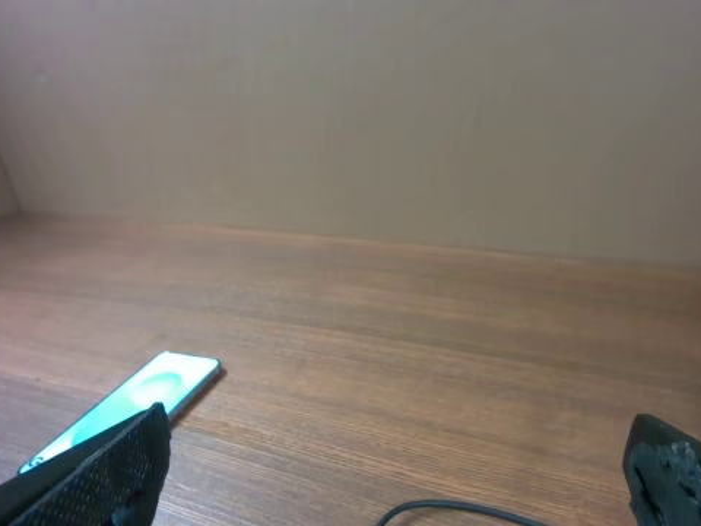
The along-axis distance from the fingertips to the phone near (x=167, y=382) works out to 24.7 cm.
Compared with the fingertips, the phone near (x=167, y=382) sits off to the side by 19.7 cm to the left.
